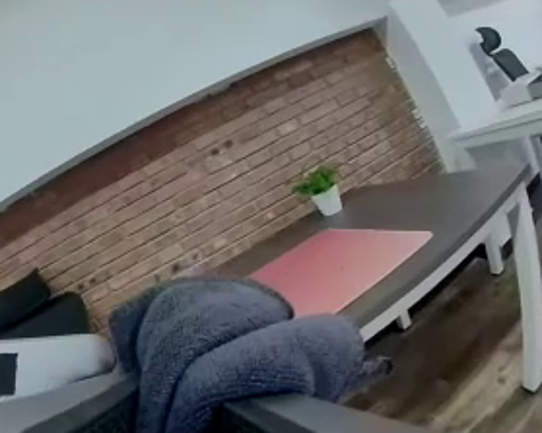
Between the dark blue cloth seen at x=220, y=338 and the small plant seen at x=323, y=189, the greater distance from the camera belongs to the small plant.
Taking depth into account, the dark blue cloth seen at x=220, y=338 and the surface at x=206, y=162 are 46.3 in apart.
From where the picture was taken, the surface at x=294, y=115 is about 53.1 in away.
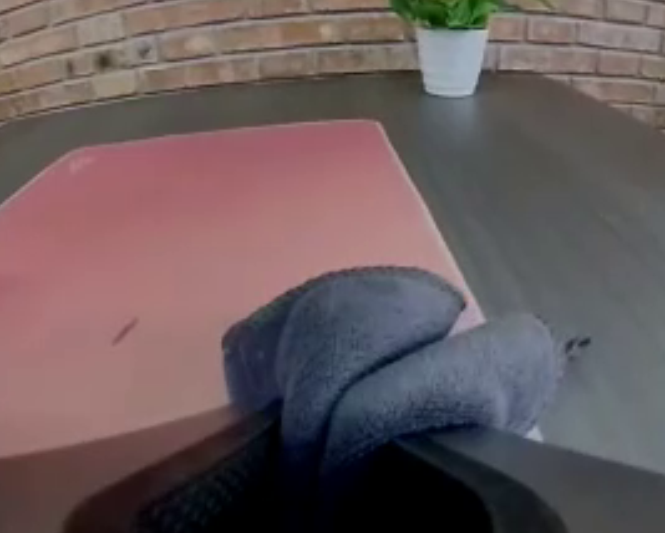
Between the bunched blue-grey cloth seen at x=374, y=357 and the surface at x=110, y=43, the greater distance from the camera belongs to the surface at x=110, y=43.
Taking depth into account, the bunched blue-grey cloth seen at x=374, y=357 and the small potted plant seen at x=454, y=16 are 20.3 in apart.
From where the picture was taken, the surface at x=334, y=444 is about 3.5 in away.
